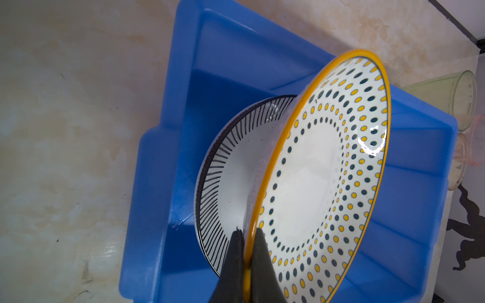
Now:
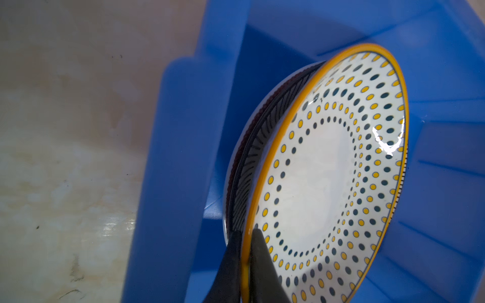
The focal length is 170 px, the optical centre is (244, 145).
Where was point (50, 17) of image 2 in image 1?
[66, 88]
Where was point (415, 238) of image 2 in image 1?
[380, 230]
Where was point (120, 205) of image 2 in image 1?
[120, 219]
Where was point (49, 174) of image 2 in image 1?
[66, 199]
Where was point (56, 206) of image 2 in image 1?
[71, 223]
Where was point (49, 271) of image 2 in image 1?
[66, 276]
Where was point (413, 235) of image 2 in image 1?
[378, 228]
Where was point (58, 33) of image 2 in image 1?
[71, 98]
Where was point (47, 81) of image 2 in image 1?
[64, 132]
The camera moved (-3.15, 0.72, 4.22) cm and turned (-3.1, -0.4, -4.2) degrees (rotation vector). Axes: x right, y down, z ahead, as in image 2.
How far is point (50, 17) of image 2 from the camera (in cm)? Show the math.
Same point in image 1: (66, 88)
Lens distortion: small, but non-square pixels can throw off triangulation
Depth by eye ≈ 10.1 cm
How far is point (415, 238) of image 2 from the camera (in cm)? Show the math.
Same point in image 1: (380, 230)
Lens distortion: small, but non-square pixels can throw off triangulation
Depth by eye ≈ 25.4 cm
